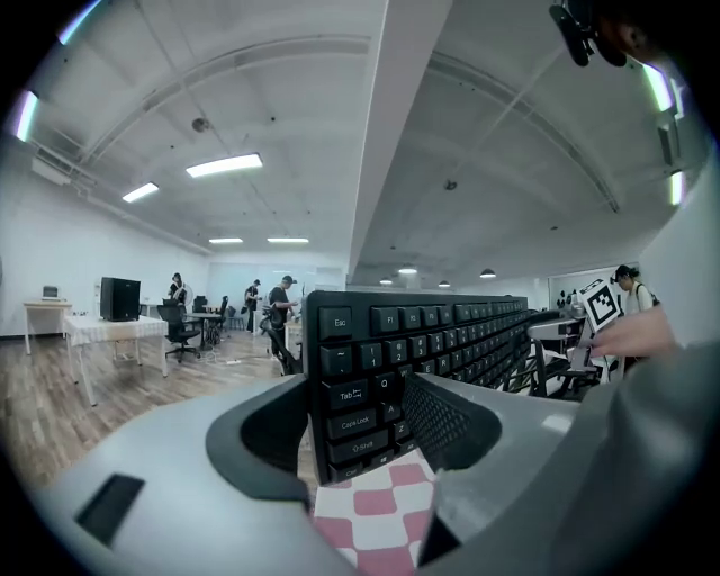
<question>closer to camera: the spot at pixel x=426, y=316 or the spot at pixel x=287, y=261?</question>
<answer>The spot at pixel x=426, y=316.</answer>
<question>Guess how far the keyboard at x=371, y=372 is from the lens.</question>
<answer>Approximately 0.3 feet.</answer>
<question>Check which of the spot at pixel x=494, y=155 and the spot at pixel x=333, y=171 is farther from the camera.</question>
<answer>The spot at pixel x=333, y=171.</answer>
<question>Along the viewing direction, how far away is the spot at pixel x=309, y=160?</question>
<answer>Approximately 8.5 feet.</answer>
